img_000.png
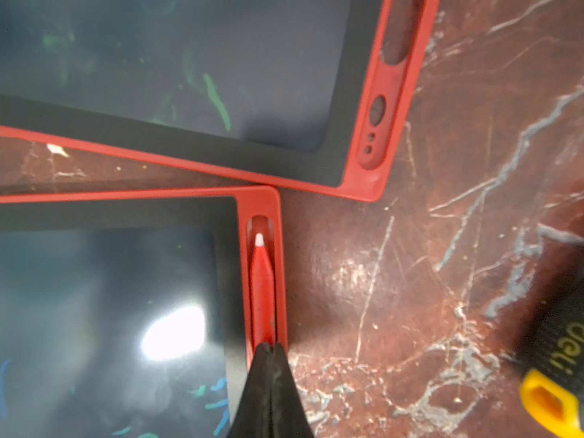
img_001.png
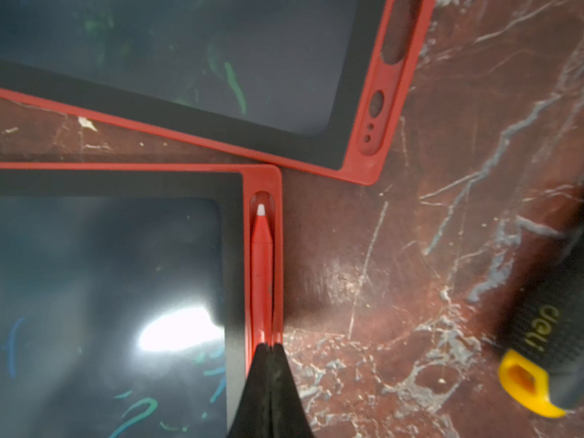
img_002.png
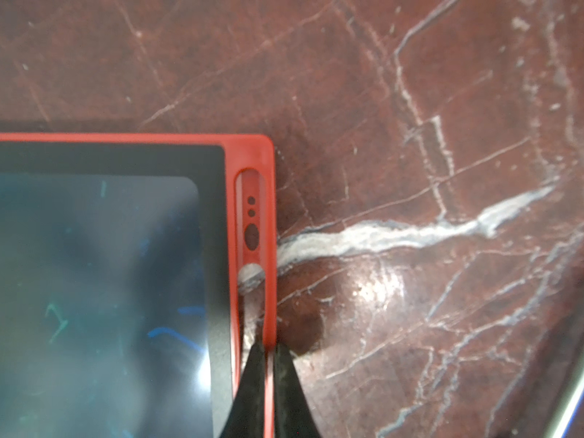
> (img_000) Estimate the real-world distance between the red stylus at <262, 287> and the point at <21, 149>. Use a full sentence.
From the red stylus at <262, 287> to the point at <21, 149> it is 9.6 cm.
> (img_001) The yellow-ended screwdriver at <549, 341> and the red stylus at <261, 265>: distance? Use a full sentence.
Measured in 3D, the distance from the yellow-ended screwdriver at <549, 341> to the red stylus at <261, 265> is 11.3 cm.
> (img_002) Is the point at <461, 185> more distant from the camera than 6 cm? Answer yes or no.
Yes
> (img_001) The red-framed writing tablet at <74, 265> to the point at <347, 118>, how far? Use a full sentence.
In the real scene, the red-framed writing tablet at <74, 265> and the point at <347, 118> are separated by 12.3 cm, point to point.
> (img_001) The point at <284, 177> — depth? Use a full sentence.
Relative to the camera, the point at <284, 177> sits at a depth of 9.9 cm.
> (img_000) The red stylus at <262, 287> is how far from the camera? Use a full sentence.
The red stylus at <262, 287> is at a depth of 9.0 cm.
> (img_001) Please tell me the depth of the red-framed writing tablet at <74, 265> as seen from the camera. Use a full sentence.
The red-framed writing tablet at <74, 265> sits 9.4 cm from the camera.
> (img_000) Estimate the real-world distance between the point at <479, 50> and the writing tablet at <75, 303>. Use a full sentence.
A string stretched from the point at <479, 50> to the writing tablet at <75, 303> would measure 16.5 cm.
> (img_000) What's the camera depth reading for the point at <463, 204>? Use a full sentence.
The picture puts the point at <463, 204> at a depth of 9.8 cm.
